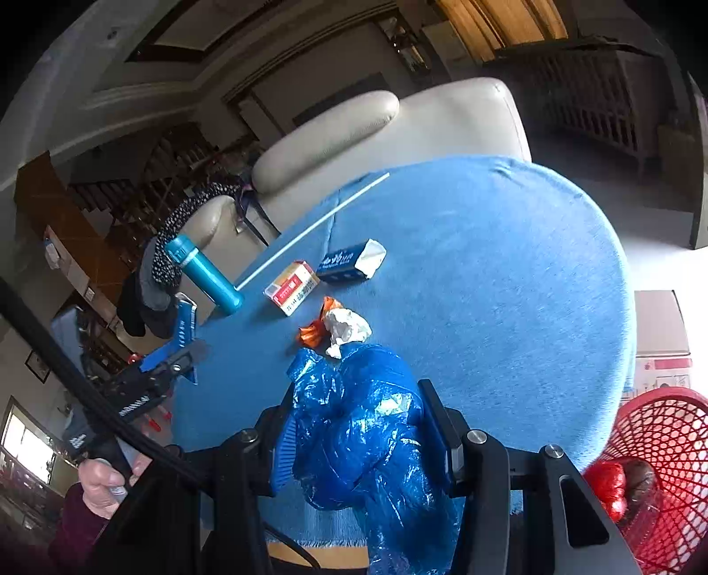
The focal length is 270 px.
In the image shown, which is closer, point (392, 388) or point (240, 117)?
point (392, 388)

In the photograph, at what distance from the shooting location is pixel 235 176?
2.862 metres

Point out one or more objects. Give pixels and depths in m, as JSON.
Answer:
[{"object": "crumpled blue plastic bag", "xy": [367, 434], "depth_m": 0.081}, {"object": "blue-clothed round table", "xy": [509, 288], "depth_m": 0.252}]

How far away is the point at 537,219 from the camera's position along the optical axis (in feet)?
0.957

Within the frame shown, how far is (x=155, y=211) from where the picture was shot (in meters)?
2.481

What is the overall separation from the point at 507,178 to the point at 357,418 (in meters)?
0.496

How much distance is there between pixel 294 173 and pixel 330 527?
0.861 metres

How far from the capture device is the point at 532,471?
2.40 inches

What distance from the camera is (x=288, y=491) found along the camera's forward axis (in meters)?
0.221

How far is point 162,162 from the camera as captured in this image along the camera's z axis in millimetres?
2730

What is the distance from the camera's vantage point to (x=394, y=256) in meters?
0.402

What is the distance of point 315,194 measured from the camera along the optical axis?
0.813 meters

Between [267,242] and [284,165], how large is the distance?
0.301m

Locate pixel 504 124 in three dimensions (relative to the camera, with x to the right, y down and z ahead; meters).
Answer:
(0.443, -0.568, 0.590)

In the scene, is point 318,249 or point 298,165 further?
point 298,165

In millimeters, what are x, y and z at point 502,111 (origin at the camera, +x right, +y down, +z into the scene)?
(432, -602, 564)

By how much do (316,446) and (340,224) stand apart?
574 mm

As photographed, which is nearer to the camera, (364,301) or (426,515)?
(426,515)
